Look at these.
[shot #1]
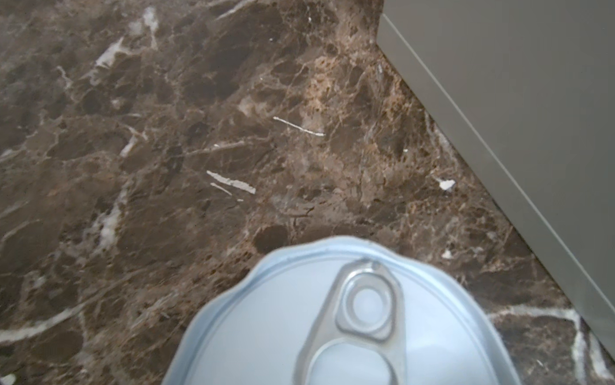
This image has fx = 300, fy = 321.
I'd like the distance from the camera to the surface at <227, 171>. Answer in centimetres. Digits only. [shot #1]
15.0
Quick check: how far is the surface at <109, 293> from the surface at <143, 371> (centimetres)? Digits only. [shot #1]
3.6
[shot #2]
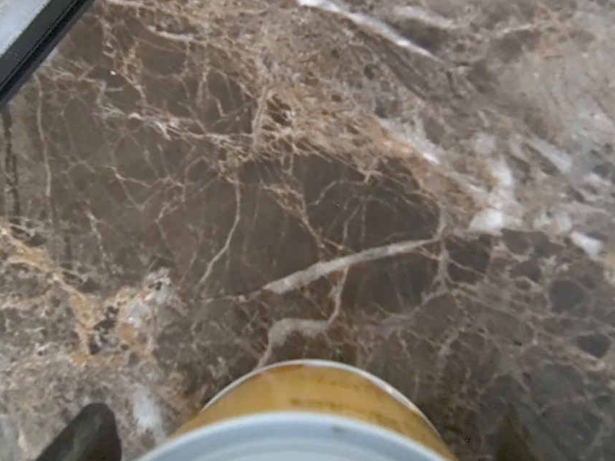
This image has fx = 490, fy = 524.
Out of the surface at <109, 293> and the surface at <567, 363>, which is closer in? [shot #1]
surface at <567, 363>
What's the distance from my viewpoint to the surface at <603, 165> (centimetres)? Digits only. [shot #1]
7.8
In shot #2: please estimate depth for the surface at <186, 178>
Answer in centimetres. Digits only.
13.4
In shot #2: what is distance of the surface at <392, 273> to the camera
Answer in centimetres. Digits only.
12.8
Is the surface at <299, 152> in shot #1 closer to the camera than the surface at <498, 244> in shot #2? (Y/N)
N
